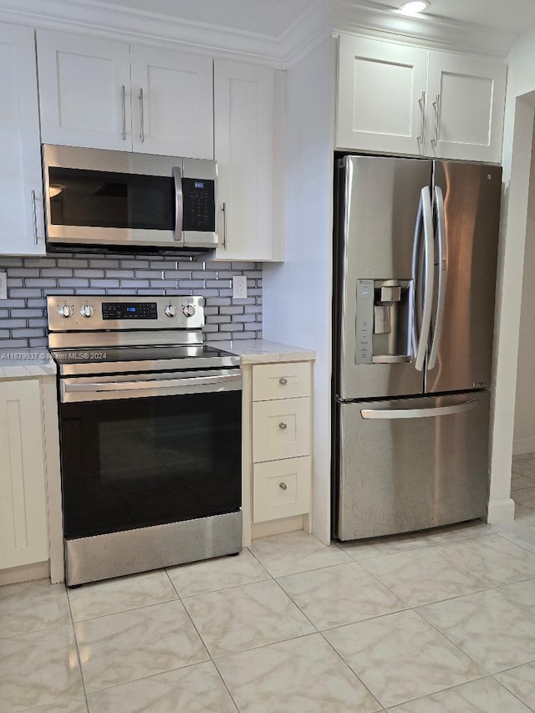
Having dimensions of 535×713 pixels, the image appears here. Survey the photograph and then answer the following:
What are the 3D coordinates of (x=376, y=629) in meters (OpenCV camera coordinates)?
(0.38, 0.94, 1.98)

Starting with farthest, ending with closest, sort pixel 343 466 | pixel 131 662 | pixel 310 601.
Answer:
pixel 343 466 → pixel 310 601 → pixel 131 662

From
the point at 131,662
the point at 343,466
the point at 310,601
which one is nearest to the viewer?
the point at 131,662

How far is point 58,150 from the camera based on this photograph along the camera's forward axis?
7.69 feet

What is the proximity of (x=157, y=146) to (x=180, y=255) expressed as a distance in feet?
1.80

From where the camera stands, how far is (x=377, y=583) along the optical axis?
228 centimetres

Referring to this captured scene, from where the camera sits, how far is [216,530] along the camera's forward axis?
97.2 inches

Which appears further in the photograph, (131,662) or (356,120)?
(356,120)

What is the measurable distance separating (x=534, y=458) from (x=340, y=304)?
7.50 ft

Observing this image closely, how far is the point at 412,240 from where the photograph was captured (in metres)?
2.47

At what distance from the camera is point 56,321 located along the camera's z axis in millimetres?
2598

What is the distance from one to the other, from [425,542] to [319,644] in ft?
3.13

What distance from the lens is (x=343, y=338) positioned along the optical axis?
248 centimetres

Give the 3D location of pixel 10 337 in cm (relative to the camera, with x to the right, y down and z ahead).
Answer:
(-118, -9, 262)

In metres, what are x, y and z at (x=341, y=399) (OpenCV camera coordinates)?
(0.33, 0.19, 2.53)

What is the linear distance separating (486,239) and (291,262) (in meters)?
0.91

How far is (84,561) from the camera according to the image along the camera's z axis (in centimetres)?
224

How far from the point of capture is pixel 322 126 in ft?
8.05

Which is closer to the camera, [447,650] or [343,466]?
[447,650]

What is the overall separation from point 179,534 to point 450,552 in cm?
120

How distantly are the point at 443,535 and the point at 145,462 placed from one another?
4.82ft

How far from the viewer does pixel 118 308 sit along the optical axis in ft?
8.91
